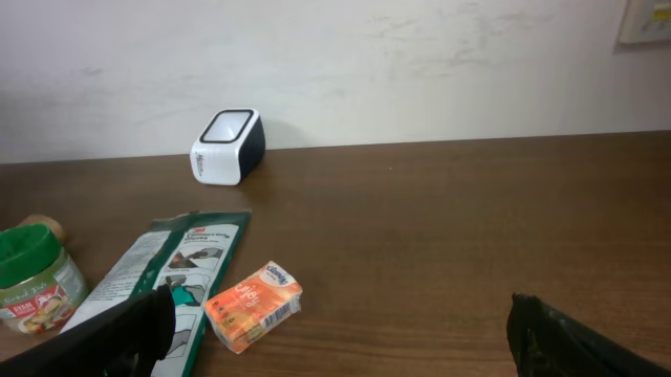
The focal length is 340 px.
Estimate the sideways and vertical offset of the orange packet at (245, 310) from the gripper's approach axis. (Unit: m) 0.073 m to the left; 0.139 m down
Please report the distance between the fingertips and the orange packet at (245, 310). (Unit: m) ~0.211 m
